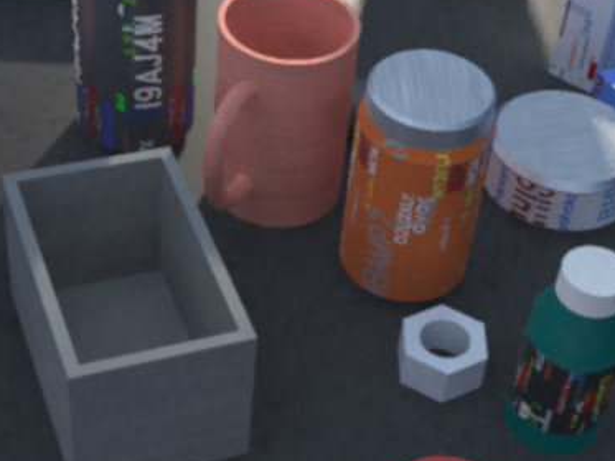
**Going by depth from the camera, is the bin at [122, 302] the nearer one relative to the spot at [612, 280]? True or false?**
False

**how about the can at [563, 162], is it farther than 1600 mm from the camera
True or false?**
False

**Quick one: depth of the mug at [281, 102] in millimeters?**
Roughly 692 mm.

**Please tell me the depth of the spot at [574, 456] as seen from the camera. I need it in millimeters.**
Estimated at 651 mm.

